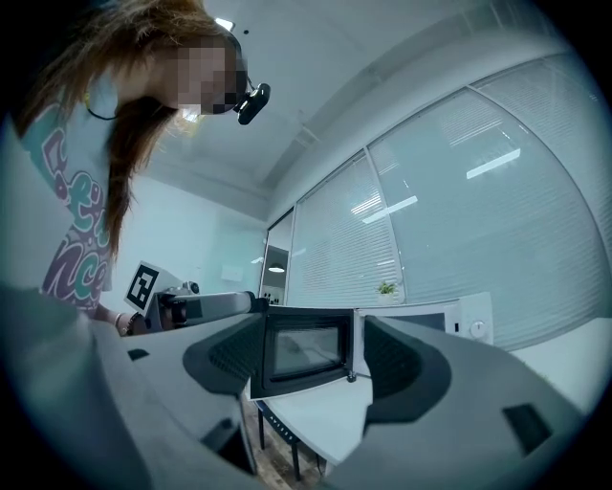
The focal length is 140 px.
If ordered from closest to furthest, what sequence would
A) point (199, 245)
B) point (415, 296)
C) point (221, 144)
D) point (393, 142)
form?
1. point (415, 296)
2. point (393, 142)
3. point (199, 245)
4. point (221, 144)

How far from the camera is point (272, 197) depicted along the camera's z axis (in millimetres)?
2750

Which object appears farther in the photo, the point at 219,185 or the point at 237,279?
the point at 219,185

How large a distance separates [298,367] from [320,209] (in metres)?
1.309

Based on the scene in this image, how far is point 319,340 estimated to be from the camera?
0.380m

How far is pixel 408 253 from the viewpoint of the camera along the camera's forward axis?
2.168ft

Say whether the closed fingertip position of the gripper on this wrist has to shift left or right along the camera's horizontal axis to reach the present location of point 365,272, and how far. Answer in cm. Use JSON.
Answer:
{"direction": "right", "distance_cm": 35.9}

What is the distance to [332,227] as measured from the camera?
3.949 ft

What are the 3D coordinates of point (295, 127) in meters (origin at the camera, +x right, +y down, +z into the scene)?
(-0.190, -1.733, 1.777)

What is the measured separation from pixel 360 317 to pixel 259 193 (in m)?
2.813

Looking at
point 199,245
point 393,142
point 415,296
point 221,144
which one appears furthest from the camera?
point 221,144

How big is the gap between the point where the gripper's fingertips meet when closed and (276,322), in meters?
0.270

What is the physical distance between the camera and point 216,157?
2225mm

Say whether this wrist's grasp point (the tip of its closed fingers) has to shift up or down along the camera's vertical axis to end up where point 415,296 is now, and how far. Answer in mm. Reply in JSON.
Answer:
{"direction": "down", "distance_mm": 187}

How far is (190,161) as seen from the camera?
2011 mm

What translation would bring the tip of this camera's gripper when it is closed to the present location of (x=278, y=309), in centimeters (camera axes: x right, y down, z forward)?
(-6.6, 10.7, 23.5)

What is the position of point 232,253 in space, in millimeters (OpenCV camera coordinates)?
(-1129, 112, 2032)

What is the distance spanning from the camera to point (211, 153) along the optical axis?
7.007 feet

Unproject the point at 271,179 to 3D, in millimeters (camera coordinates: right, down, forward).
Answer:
(-753, -1356, 2761)

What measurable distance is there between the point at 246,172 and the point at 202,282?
217.4 centimetres

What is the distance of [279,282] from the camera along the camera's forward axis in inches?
86.91

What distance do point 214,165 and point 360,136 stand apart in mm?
2597

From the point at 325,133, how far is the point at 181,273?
111.31 inches

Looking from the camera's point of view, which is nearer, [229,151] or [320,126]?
[320,126]

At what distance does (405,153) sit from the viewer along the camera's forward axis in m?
0.793

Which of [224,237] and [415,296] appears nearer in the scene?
[415,296]

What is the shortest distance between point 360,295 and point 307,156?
2.107m
